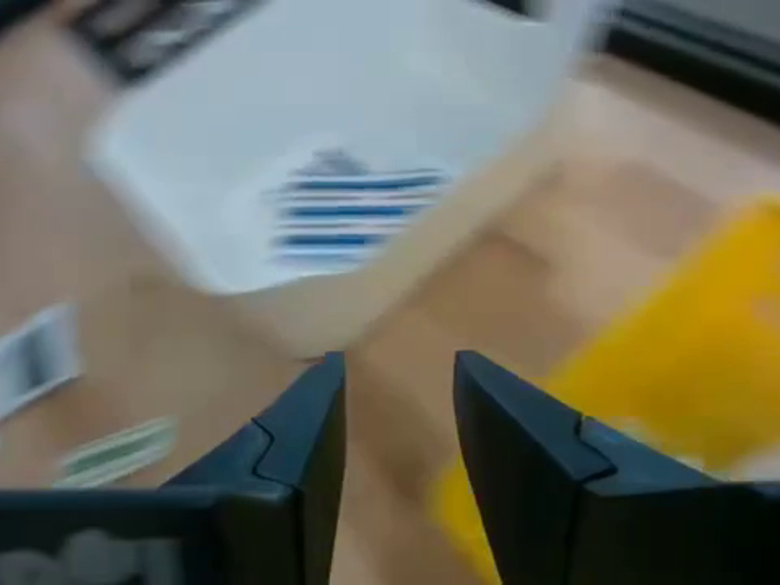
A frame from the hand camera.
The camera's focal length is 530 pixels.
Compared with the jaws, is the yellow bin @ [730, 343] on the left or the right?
right
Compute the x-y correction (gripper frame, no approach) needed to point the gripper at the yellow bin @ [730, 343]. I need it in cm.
right by 13.1 / down by 3.5
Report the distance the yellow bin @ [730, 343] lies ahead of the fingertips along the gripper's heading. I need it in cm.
8.6
